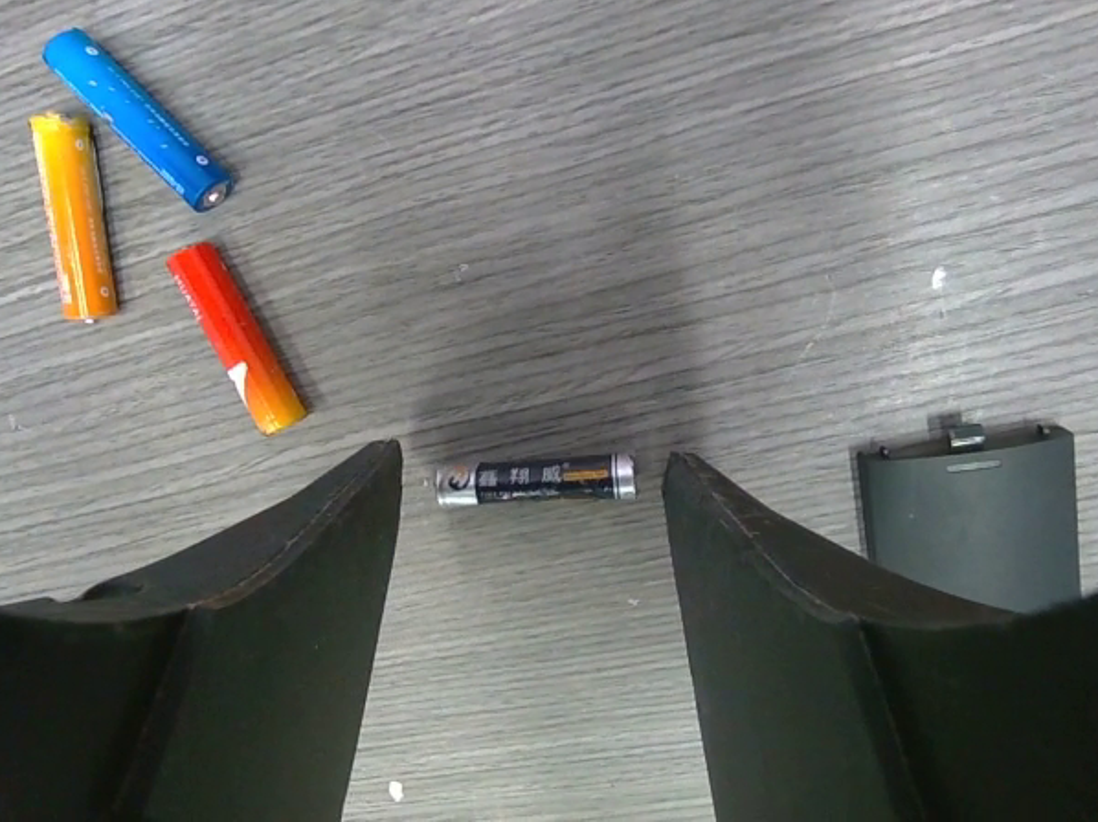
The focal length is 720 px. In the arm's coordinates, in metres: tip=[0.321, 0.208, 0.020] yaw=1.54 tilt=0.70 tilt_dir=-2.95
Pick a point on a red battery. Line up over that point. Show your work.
Red battery: pixel (208, 288)
Where the gripper would land: (531, 466)
Error right in the image ~ -0.067 m
Error up in the image ~ 0.036 m
Image right, in the arm's axes = (cos(yaw), sin(yaw)) = (cos(1.54), sin(1.54)) = (0.031, 1.000)
Image up, in the arm's axes = (-sin(yaw), cos(yaw)) = (-1.000, 0.031)
Move = error right * image right + error up * image up = -0.067 * (0.031, 1.000) + 0.036 * (-1.000, 0.031) = (-0.038, -0.066) m
Goal = tip + move = (0.321, 0.208) + (-0.038, -0.066) = (0.283, 0.142) m
Length of the move = sqrt((-0.038)**2 + (-0.066)**2) = 0.076 m
Lined up to begin with (within 0.02 m)? 0.076 >= 0.02, so no
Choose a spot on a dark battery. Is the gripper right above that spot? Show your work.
Dark battery: pixel (605, 477)
Where the gripper would land: (531, 466)
Error right in the image ~ 0.016 m
Error up in the image ~ -0.002 m
Image right, in the arm's axes = (cos(yaw), sin(yaw)) = (cos(1.54), sin(1.54)) = (0.031, 1.000)
Image up, in the arm's axes = (-sin(yaw), cos(yaw)) = (-1.000, 0.031)
Move = error right * image right + error up * image up = 0.016 * (0.031, 1.000) + (-0.002) * (-1.000, 0.031) = (0.002, 0.016) m
Goal = tip + move = (0.321, 0.208) + (0.002, 0.016) = (0.323, 0.224) m
Length of the move = sqrt(0.002**2 + 0.016**2) = 0.016 m
Lined up (within 0.02 m)? 0.016 < 0.02, so yes
